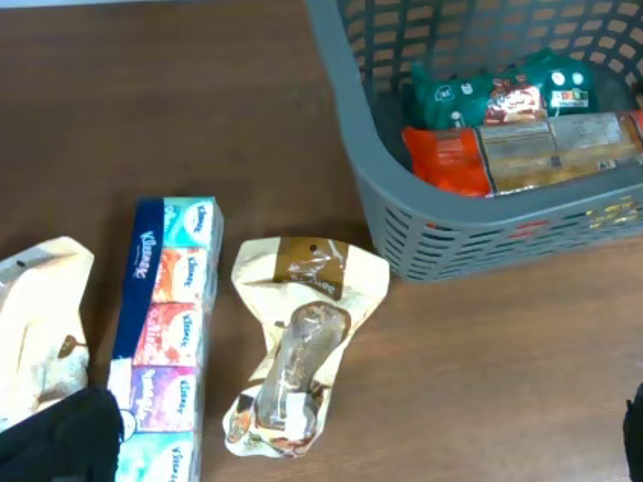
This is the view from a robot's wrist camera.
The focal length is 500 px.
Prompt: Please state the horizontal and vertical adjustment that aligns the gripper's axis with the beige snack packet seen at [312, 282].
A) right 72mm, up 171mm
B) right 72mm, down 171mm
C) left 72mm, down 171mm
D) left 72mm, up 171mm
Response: C

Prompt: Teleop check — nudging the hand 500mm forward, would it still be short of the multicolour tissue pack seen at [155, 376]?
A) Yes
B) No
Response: B

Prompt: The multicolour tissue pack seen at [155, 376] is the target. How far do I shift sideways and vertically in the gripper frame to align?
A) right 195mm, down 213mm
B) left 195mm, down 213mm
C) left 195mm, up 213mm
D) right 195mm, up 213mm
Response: B

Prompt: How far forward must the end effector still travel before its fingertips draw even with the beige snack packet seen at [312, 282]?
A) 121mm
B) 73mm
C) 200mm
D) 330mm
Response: D

